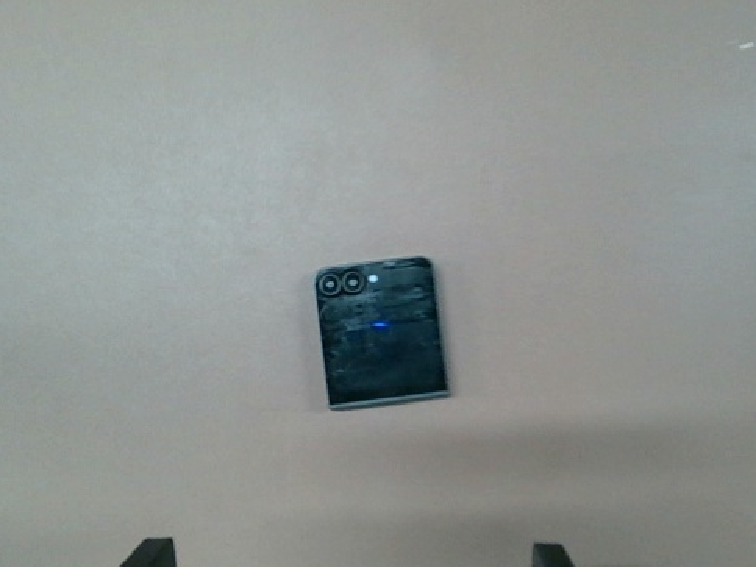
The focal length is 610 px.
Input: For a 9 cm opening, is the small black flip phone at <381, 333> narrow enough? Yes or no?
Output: yes
